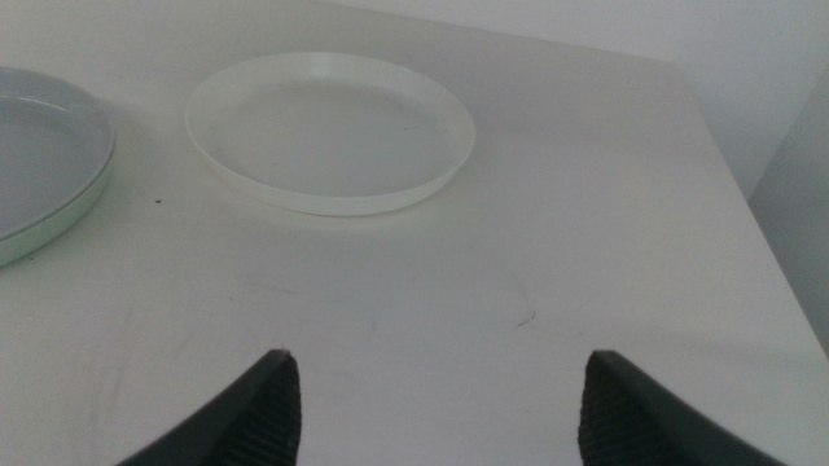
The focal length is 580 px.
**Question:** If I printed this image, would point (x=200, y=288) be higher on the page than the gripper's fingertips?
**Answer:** Yes.

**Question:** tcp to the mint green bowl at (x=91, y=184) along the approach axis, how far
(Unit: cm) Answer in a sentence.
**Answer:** The gripper's remaining advance to be level with the mint green bowl at (x=91, y=184) is 20.4 cm.

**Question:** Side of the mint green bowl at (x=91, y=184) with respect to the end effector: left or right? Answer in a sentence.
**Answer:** Relative to my fingers, the mint green bowl at (x=91, y=184) is on my left.

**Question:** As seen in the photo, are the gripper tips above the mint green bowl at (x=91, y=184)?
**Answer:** No.

